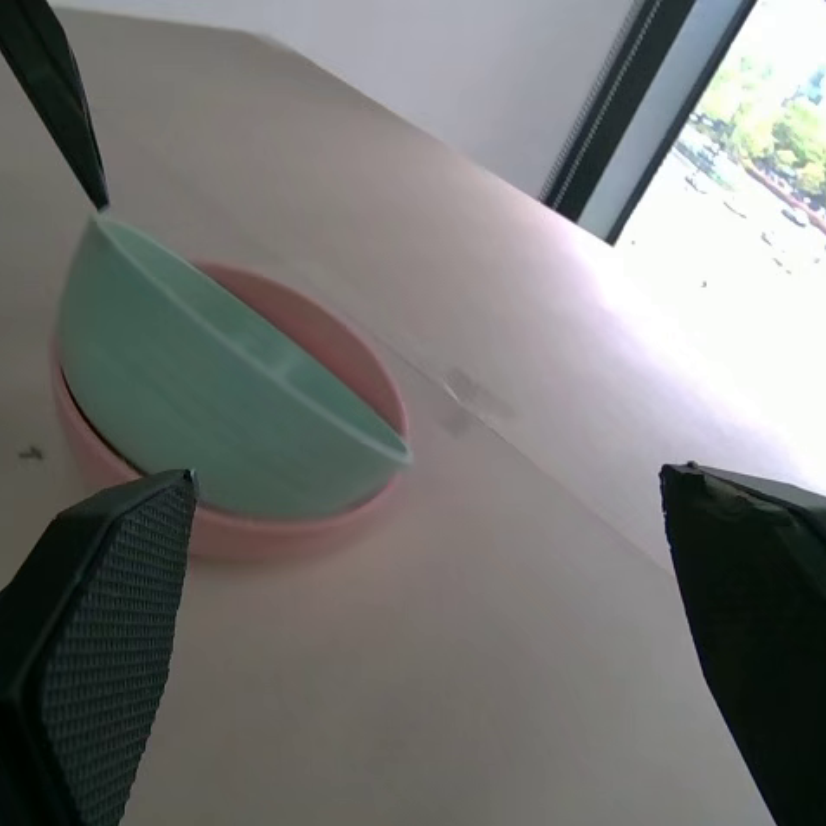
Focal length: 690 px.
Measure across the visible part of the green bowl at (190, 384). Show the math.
Physical span ≈ 11.4 cm
Edge pixels: (64, 292), (353, 504)
Apparent span = √((353 − 64)² + (504 − 292)²) = 358 px
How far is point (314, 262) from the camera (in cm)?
44.1
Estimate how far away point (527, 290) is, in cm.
53.2
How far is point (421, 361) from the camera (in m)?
0.393
